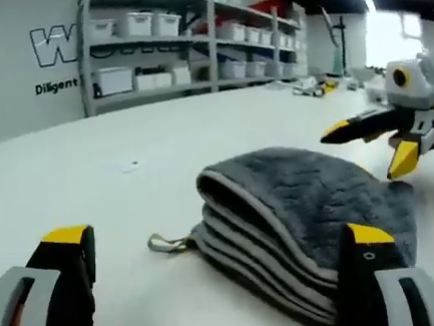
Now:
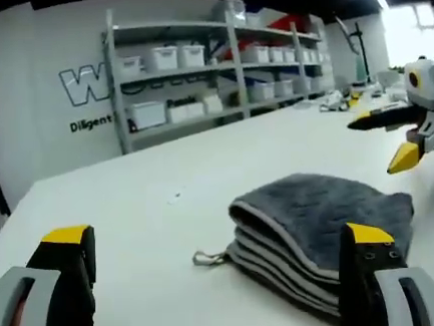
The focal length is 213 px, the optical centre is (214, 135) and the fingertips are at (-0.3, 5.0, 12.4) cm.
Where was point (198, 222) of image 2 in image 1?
[157, 197]
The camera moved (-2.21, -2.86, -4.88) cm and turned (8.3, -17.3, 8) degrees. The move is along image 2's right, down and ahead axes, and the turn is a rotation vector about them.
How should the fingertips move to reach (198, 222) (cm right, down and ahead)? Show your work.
In image 1: (157, 197)
Lens distortion: too large to triangulate
Depth by eye ≈ 32.8 cm
Right of the camera ≈ -2.5 cm
Down from the camera ≈ 14.2 cm
Offset = (right, down, depth) - fingertips = (-2.5, 14.2, 32.8) - (-0.3, 5.0, 12.4) = (-2.2, 9.2, 20.4) cm
Between the fingers? no
